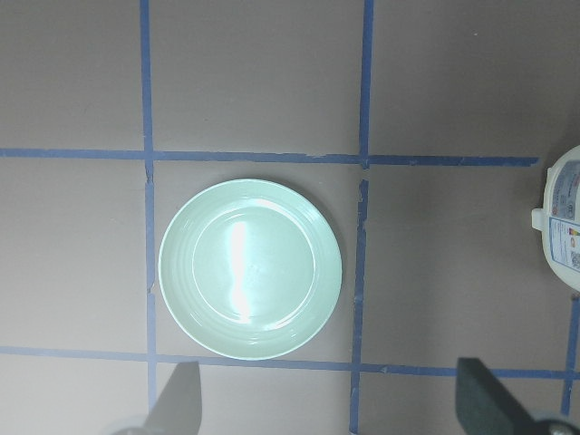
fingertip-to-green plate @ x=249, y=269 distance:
12.7 inches
